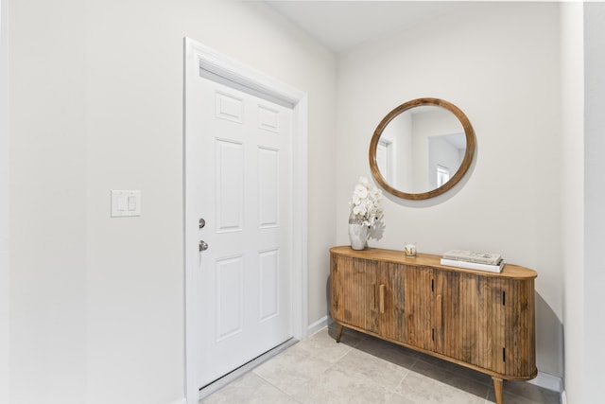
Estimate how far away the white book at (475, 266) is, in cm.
167.9
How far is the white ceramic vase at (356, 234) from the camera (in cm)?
229.5
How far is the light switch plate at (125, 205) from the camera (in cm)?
135.3
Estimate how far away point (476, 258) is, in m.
1.737
